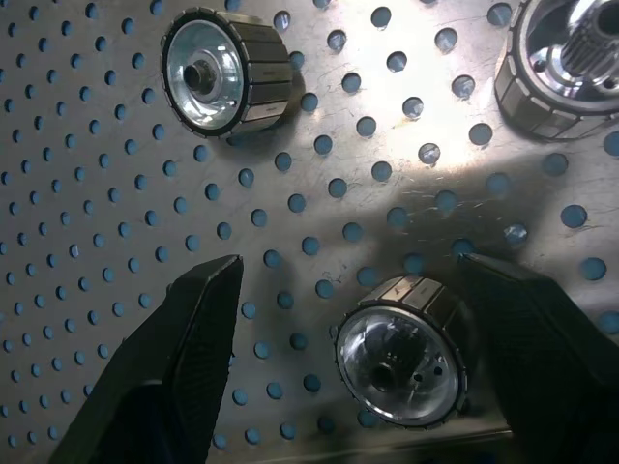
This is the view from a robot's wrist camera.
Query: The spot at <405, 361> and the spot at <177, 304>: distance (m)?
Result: 0.055
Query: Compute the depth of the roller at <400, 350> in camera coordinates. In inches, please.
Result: 3.6
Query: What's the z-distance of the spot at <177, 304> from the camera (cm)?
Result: 7.4
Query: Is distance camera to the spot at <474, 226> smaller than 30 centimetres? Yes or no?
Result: Yes
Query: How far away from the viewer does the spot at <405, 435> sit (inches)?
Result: 4.7
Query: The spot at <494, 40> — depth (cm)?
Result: 10.5
